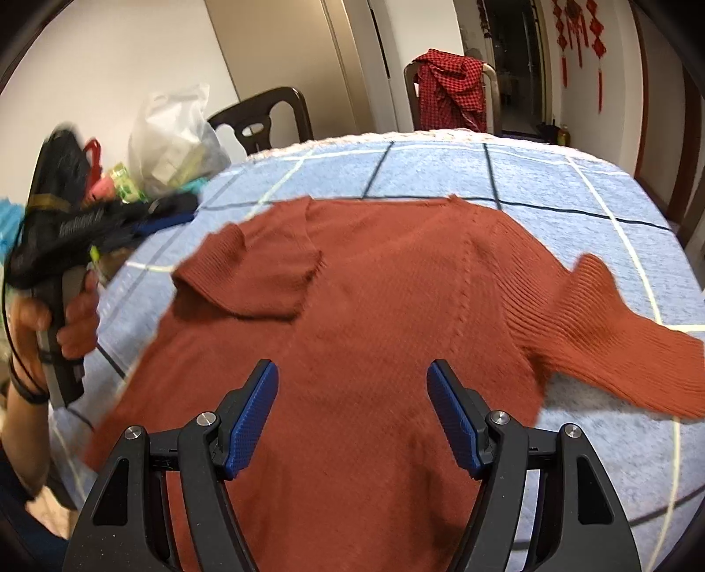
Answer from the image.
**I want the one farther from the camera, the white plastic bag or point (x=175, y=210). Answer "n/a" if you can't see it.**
white plastic bag

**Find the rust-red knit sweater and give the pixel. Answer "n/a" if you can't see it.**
(x=397, y=286)

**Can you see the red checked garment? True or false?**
True.

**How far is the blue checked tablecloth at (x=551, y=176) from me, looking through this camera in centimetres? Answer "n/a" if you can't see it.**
27.6

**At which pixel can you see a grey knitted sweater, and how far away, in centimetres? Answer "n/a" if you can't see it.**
n/a

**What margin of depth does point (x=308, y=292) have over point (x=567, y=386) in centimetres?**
10.2

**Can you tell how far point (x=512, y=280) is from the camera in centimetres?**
18.0

